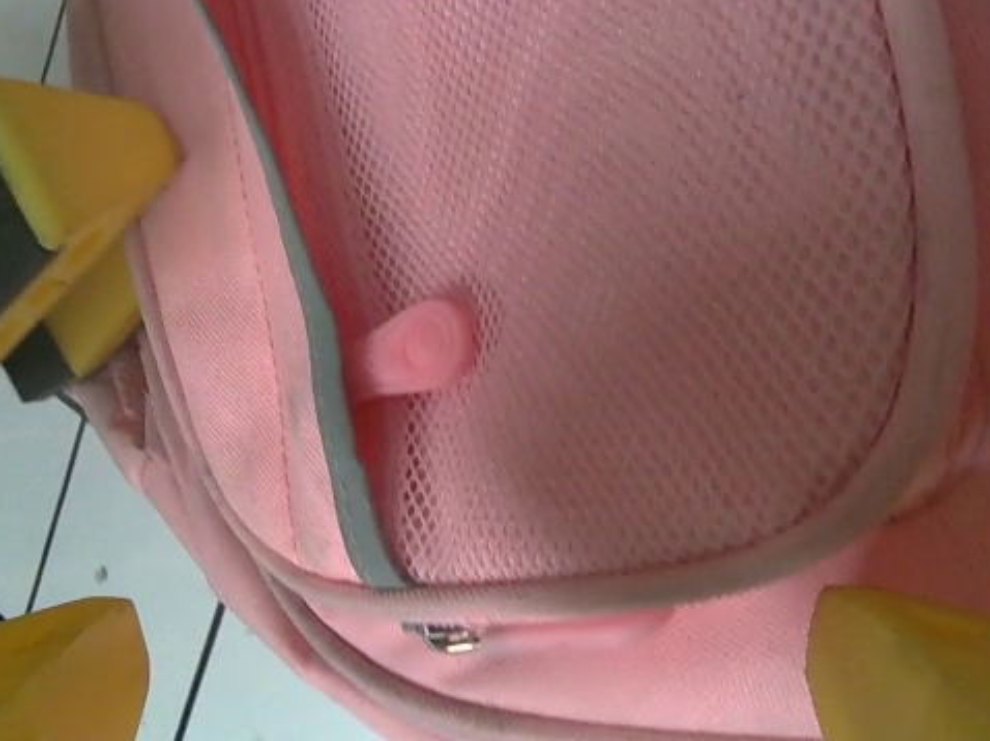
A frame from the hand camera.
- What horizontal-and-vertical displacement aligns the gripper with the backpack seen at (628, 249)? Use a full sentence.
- The horizontal and vertical correction to target the backpack is 0.019m to the right and 0.037m up.
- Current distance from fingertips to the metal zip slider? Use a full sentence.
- The distance from the fingertips to the metal zip slider is 0.029m.
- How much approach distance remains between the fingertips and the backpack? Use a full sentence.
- Looking down the gripper's axis, the fingertips are behind the backpack by 0.026m.
